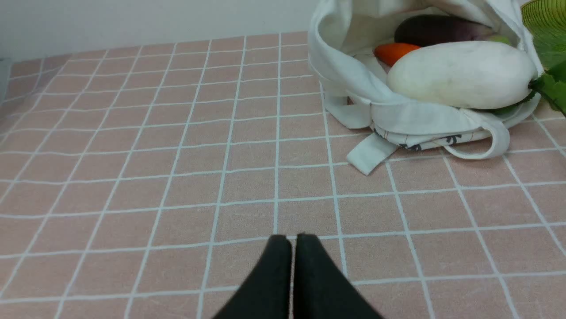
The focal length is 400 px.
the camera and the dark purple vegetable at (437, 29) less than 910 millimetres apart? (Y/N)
Y.
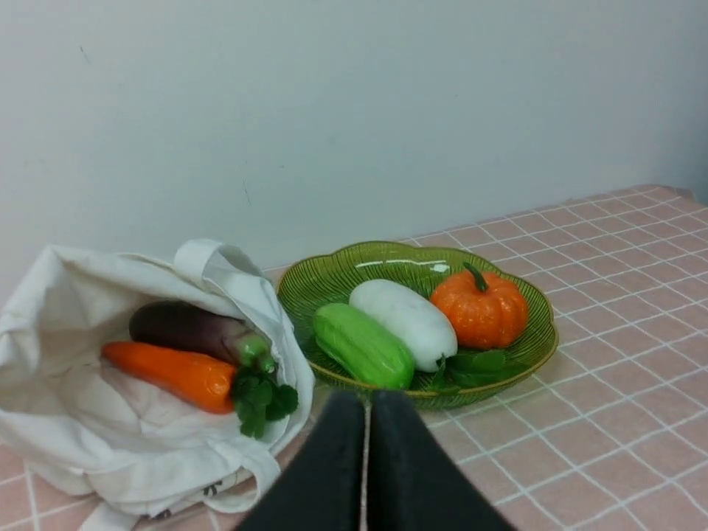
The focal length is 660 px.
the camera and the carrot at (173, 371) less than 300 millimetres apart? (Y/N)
N.
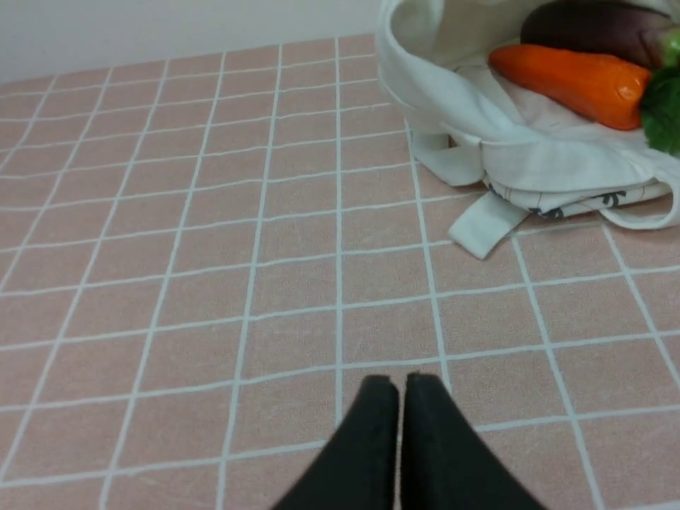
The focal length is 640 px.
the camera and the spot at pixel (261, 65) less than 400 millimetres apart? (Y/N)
N.
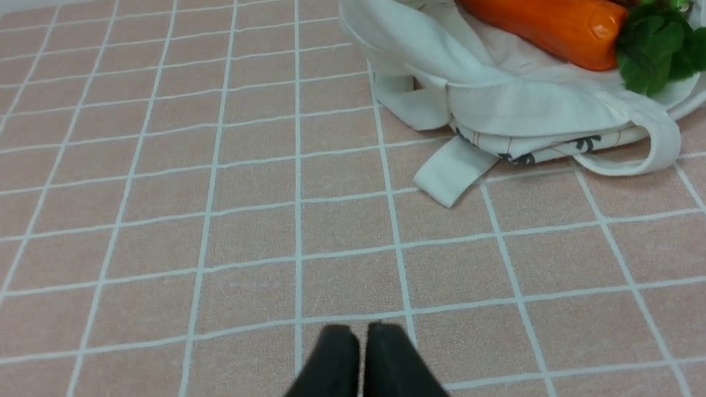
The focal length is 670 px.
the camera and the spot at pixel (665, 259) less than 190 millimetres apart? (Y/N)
N.
